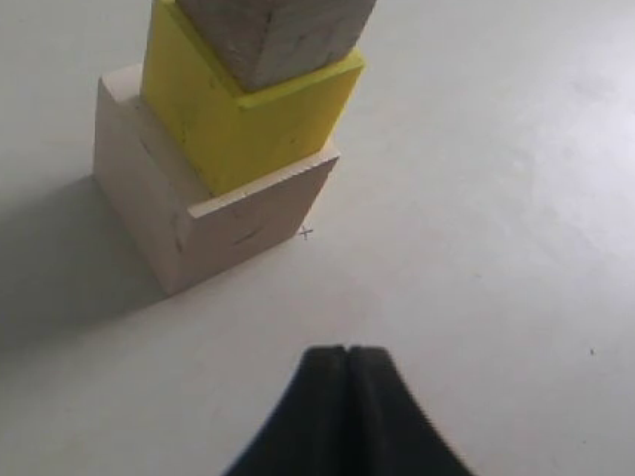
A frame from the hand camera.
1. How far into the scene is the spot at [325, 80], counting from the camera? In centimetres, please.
approximately 27.3 cm
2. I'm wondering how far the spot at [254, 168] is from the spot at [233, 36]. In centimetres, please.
approximately 6.8 cm
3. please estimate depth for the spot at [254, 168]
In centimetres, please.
approximately 30.1 cm
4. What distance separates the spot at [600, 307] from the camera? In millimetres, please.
approximately 438 mm
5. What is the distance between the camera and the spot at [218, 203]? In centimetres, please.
approximately 30.2 cm
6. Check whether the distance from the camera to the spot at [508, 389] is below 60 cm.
yes
